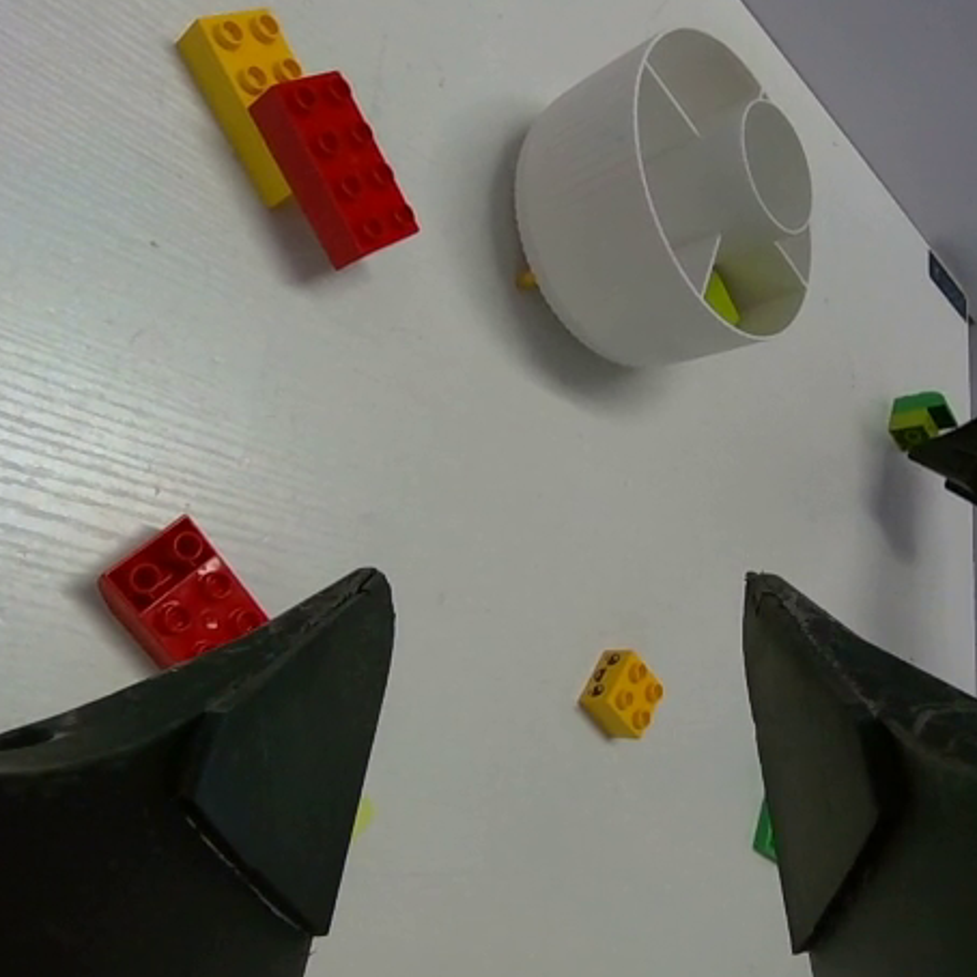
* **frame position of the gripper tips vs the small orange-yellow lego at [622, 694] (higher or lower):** Higher
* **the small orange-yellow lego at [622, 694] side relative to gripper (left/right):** Right
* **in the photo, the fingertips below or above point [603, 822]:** Above
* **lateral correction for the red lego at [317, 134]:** Left
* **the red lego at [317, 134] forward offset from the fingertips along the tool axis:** 20.3 cm
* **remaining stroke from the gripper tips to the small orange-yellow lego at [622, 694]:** 10.3 cm
